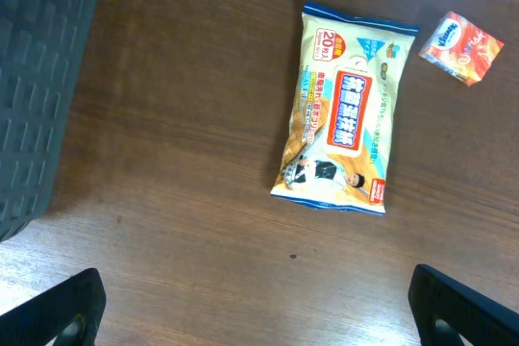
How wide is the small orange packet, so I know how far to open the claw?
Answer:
approximately 3.0 in
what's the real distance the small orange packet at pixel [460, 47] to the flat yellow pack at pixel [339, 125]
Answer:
approximately 6.7 in
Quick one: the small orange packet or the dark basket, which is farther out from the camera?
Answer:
the small orange packet
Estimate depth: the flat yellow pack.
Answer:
approximately 13.7 in
